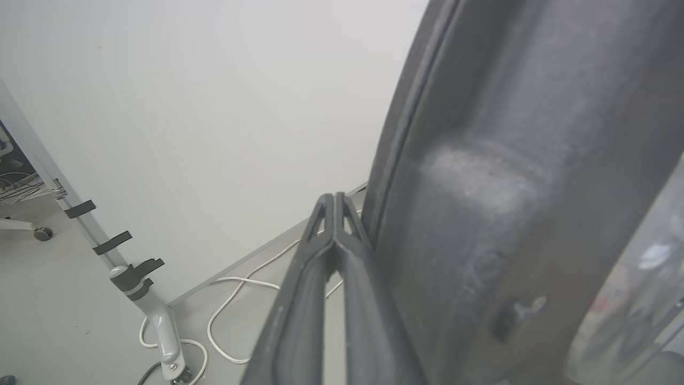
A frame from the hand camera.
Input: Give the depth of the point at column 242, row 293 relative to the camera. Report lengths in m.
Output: Somewhere near 0.673 metres.
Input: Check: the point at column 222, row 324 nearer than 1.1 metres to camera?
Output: yes
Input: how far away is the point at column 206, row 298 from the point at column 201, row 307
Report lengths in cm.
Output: I get 2.8 centimetres.
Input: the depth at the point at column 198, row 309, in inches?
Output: It's 25.7 inches away.
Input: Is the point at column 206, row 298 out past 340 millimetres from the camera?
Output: yes
